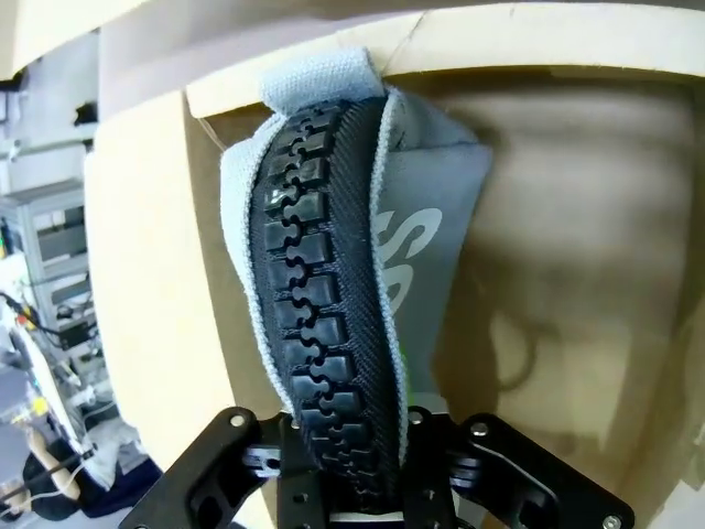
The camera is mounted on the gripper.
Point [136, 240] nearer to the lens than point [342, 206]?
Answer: no
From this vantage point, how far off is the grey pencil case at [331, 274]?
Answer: approx. 3.0 in
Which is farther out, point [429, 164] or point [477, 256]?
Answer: point [477, 256]
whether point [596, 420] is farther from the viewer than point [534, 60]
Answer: yes
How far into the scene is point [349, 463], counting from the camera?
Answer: approx. 3.3 in
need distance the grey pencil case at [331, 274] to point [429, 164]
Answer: approx. 2.5 in
